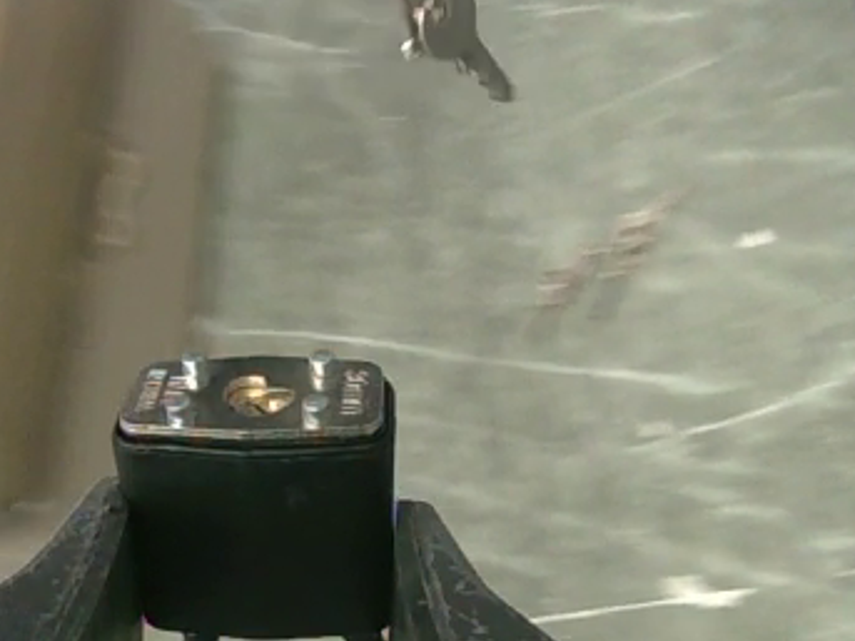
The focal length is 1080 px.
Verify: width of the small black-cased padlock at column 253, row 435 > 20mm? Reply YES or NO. YES
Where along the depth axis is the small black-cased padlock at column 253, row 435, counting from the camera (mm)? 122
